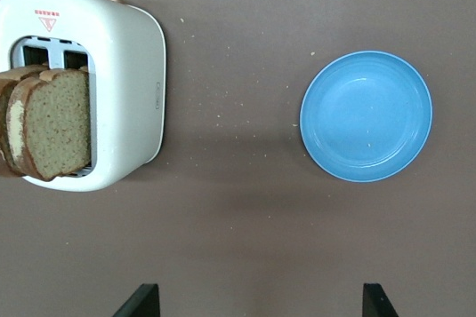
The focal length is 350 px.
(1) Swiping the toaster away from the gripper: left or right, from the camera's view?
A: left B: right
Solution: A: left
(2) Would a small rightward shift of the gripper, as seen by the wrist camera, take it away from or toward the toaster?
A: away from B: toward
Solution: A: away from
